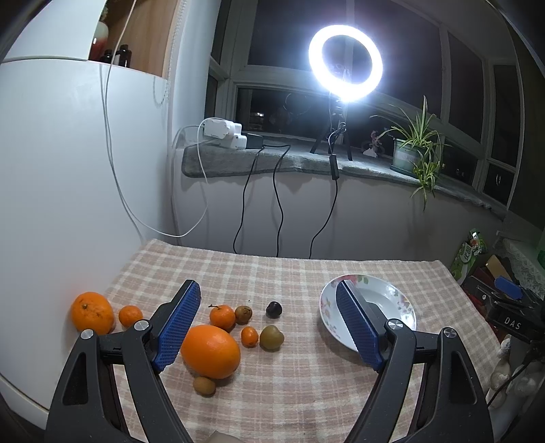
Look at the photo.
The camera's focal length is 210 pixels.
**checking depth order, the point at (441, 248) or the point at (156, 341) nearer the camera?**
The point at (156, 341)

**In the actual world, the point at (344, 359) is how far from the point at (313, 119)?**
51.0 inches

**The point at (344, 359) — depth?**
9.4 inches

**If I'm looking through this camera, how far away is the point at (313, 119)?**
46.7 inches

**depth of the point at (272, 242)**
25.5 inches

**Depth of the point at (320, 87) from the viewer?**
40.9 inches

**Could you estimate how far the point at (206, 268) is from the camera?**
15.4 inches

